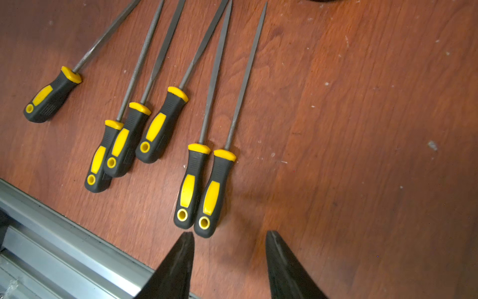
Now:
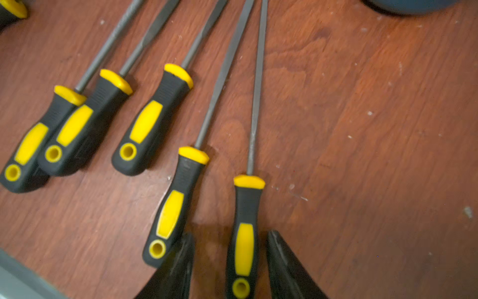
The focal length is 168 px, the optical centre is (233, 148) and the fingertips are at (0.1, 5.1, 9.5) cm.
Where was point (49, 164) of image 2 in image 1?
[110, 169]
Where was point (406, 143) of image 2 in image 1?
[363, 100]
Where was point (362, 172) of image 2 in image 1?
[328, 131]
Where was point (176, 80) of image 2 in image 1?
[175, 97]
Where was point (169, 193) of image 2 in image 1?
[185, 176]
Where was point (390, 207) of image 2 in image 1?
[357, 155]
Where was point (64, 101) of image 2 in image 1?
[111, 129]
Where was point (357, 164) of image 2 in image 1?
[323, 126]
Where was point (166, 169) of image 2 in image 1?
[181, 161]
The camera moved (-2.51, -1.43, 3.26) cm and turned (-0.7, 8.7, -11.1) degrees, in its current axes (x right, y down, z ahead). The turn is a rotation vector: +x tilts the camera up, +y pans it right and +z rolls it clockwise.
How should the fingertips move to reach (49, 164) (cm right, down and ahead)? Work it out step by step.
Match in image 1: (110, 169)
Lens distortion: small
With the camera's turn undone = (110, 169) rotated by (0.7, -8.7, 11.1) degrees = (64, 140)
Parallax in y = 140 - 164 = -24 px
Pixels from centre = 140 - 148 = -8 px
Depth = (focal length * move down - pixels from centre * move ahead) / parallax = (168 * (-1.43) - (-8) * 3.26) / (-24) = (-240.24 - (-26.08)) / (-24) = -214.16 / (-24) = 8.9 cm
Right of the camera = (x - centre x) * depth / focal length = (49 - 233) * 8.9 / 168 = -9.7 cm
Down from the camera = (y - centre y) * depth / focal length = (164 - 148) * 8.9 / 168 = 0.8 cm
From the fingertips = (right, down, depth) - fingertips = (-9.7, 0.8, 8.9) - (0.1, 5.1, 9.5) = (-9.8, -4.3, -0.6) cm
Between the fingers? no
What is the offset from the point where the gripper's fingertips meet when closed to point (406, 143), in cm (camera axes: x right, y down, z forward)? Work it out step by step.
Match in image 1: (363, 100)
Lens distortion: small
With the camera's turn undone = (363, 100) rotated by (0.7, -8.7, 11.1) degrees = (333, 124)
Parallax in x = 333 - 406 = -73 px
Pixels from centre = 333 - 233 = 100 px
Depth = (focal length * move right - pixels from centre * move ahead) / parallax = (168 * (-2.51) - 100 * 3.26) / (-73) = (-421.68 - 326) / (-73) = -747.68 / (-73) = 10.2 cm
Right of the camera = (x - centre x) * depth / focal length = (406 - 233) * 10.2 / 168 = 10.5 cm
Down from the camera = (y - centre y) * depth / focal length = (143 - 148) * 10.2 / 168 = -0.3 cm
From the fingertips = (right, down, depth) - fingertips = (10.5, -0.3, 10.2) - (0.1, 5.1, 9.5) = (10.4, -5.4, 0.7) cm
Between the fingers? no
